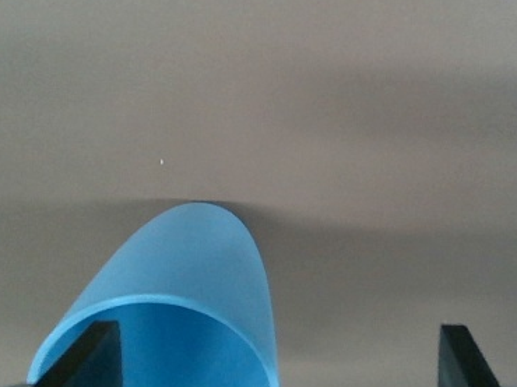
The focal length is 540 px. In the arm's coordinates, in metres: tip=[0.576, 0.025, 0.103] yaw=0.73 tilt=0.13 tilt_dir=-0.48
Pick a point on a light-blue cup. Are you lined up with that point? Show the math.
Light-blue cup: at (185, 292)
Spot straight below the gripper: (286, 209)
Gap right in the image ~ -0.032 m
Gap up in the image ~ 0.009 m (as if seen from straight overhead; perspective puts the point's pixel below the landing spot)
Image right, in the arm's axes = (cos(yaw), sin(yaw)) = (cos(0.73), sin(0.73)) = (0.745, 0.667)
Image up, in the arm's axes = (-sin(yaw), cos(yaw)) = (-0.667, 0.745)
Move = gap right * image right + gap up * image up = -0.032 * (0.745, 0.667) + 0.009 * (-0.667, 0.745) = (-0.030, -0.015) m
Goal = tip + move = (0.576, 0.025) + (-0.030, -0.015) = (0.546, 0.010) m
Distance to move = sqrt((-0.030)**2 + (-0.015)**2) = 0.034 m
Lined up (within 0.02 m)? 0.034 >= 0.02, so no
